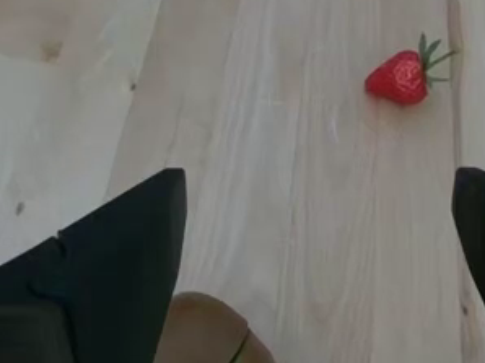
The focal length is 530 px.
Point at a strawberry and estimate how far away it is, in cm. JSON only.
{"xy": [397, 82], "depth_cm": 29.9}
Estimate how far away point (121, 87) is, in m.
0.294
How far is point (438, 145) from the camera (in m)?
0.309
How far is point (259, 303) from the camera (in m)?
0.252
